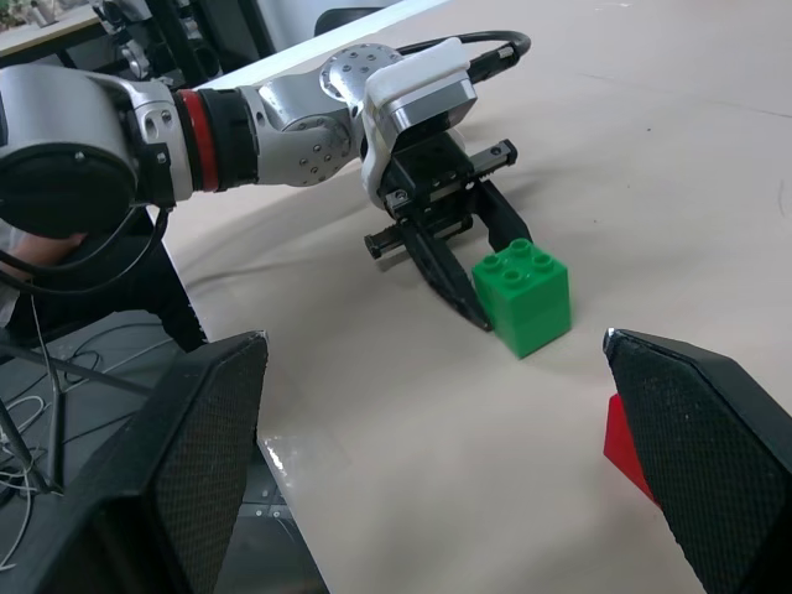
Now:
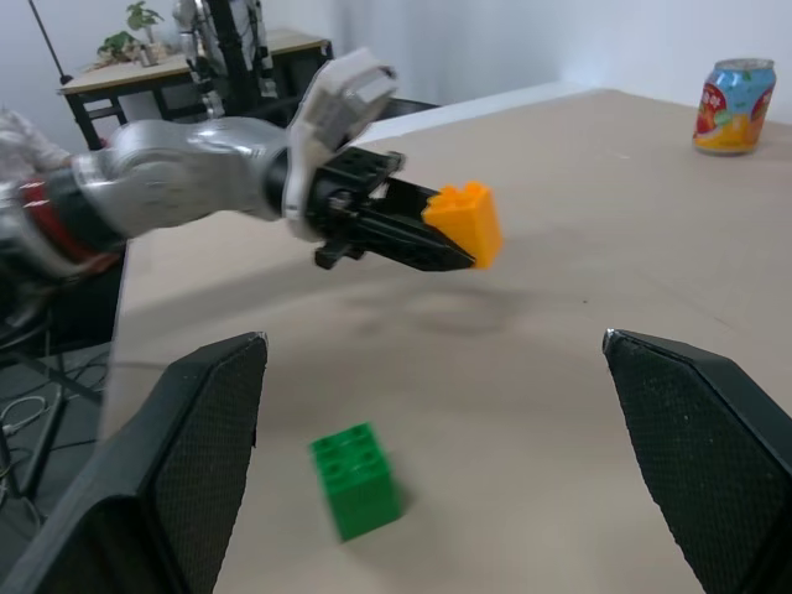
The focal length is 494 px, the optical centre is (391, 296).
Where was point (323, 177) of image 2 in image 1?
moved
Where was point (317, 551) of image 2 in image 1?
[491, 369]
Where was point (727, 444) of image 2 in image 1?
on the gripper
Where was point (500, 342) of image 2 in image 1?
[577, 173]
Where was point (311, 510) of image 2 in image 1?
[466, 342]
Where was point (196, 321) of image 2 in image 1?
[249, 228]
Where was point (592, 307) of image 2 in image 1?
[651, 128]
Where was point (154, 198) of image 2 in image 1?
moved
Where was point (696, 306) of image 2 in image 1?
[752, 105]
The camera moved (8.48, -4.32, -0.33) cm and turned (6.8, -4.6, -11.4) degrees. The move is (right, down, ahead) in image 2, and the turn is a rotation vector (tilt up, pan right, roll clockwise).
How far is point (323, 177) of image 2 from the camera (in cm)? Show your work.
Same point in image 1: it moved, so can't triangulate
Depth by eye: about 28.1 cm
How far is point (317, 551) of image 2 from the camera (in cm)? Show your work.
Same point in image 1: (491, 369)
Lens distortion: small
Without the rotation = (491, 369) rotated by (-6.8, 4.6, 11.4) degrees = (513, 455)
Disparity in x = 513 - 317 = 196 px
Pixels from centre = 513 - 391 = 122 px
Depth = (focal length * move right - pixels from centre * move ahead) / disparity = (494 * 8.48 - 122 * (-0.33)) / 196 = (4189.12 - (-40.26)) / 196 = 4229.38 / 196 = 21.6 cm
